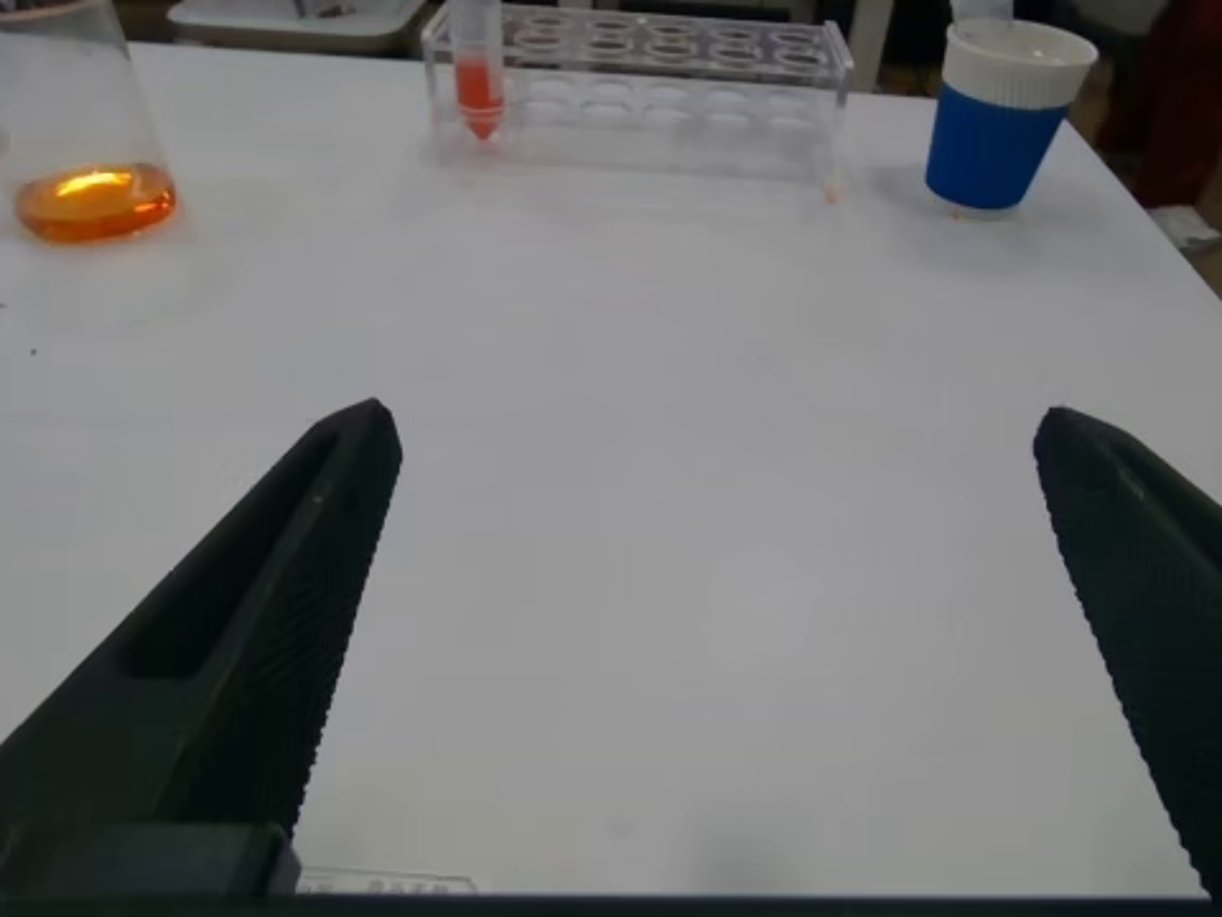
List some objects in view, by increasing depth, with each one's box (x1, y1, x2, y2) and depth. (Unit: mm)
blue paper cup: [927, 20, 1097, 214]; 426 mm
plastic centrifuge tube: [448, 0, 504, 140]; 462 mm
clear test tube rack: [423, 5, 853, 199]; 485 mm

